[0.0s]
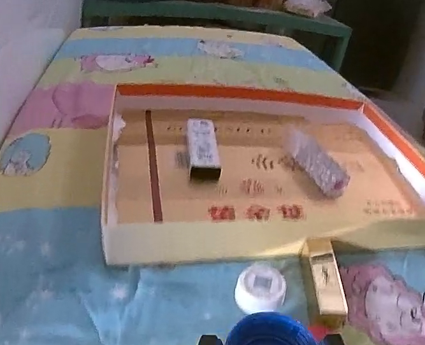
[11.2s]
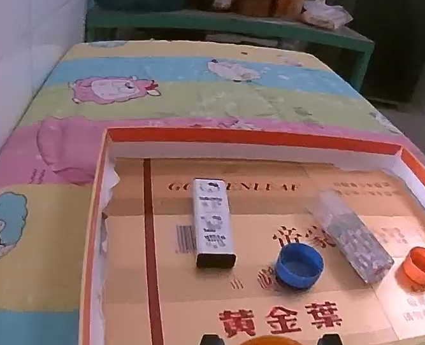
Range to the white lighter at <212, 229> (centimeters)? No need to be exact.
around 25 cm
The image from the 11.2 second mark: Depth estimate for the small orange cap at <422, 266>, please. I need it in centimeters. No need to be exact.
around 26 cm
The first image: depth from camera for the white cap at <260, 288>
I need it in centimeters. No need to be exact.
around 22 cm
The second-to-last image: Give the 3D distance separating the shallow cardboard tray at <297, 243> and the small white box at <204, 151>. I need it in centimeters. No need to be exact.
around 12 cm
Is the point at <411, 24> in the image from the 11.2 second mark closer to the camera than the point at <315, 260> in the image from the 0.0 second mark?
no
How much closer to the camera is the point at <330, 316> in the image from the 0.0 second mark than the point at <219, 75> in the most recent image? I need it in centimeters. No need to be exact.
38 cm
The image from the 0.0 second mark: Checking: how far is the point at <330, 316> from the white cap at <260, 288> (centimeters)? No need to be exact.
around 4 cm
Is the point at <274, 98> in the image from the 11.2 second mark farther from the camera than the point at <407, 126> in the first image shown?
no
